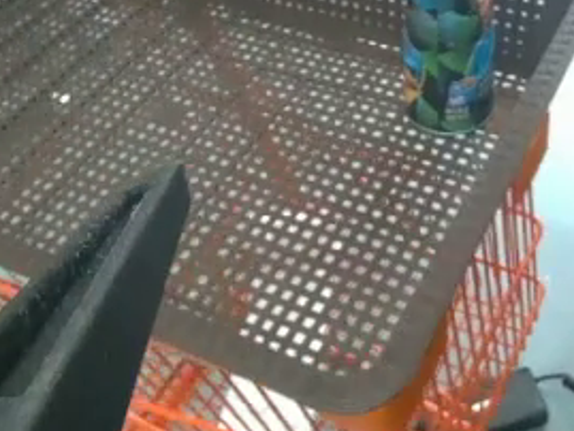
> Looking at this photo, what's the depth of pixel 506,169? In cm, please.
Approx. 36.6 centimeters
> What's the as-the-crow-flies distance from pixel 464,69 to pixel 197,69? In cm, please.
Approx. 23.4 centimeters
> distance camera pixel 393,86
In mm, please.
Approx. 528 millimeters
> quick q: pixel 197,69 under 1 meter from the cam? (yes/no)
Yes
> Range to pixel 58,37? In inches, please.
Approx. 25.5 inches
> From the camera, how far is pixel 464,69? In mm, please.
Approx. 441 millimeters
